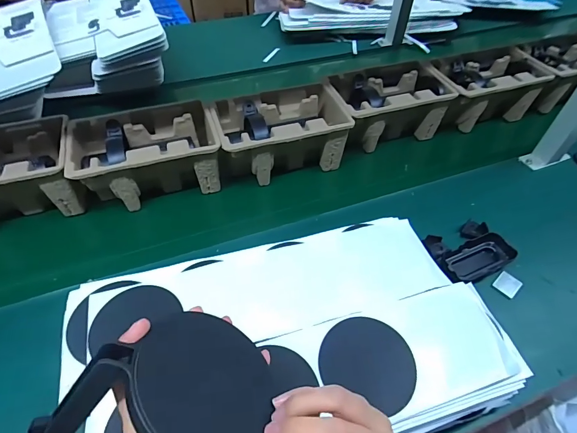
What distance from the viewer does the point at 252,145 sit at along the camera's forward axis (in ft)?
1.824

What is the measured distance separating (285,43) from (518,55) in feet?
1.930

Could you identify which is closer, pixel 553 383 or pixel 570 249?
pixel 553 383

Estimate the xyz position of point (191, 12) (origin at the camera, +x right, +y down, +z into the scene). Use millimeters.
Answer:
(-457, -961, 1665)

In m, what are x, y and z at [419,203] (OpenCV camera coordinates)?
(0.234, -0.023, 0.633)

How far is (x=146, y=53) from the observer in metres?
0.771

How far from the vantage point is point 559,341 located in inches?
17.65

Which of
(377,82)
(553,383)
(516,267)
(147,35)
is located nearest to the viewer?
(553,383)

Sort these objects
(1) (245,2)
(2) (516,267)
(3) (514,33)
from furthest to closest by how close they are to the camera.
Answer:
(1) (245,2), (3) (514,33), (2) (516,267)

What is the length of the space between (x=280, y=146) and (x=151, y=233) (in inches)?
11.04

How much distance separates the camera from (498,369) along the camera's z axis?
1.145ft

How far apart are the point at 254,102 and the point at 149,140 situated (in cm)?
19.5

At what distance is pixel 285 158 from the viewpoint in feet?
2.144

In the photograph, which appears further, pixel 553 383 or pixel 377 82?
pixel 377 82

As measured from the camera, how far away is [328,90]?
66.2cm

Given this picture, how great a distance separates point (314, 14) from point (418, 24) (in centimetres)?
31.4

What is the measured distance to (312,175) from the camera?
682 millimetres

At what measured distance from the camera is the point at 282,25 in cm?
101.9

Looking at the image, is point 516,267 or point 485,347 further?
point 516,267

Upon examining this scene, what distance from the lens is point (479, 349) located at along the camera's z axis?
37.0 centimetres

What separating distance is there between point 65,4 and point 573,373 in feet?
4.393

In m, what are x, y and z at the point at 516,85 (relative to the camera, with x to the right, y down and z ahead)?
(0.432, -0.248, 0.670)

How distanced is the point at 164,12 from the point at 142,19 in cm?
63.5
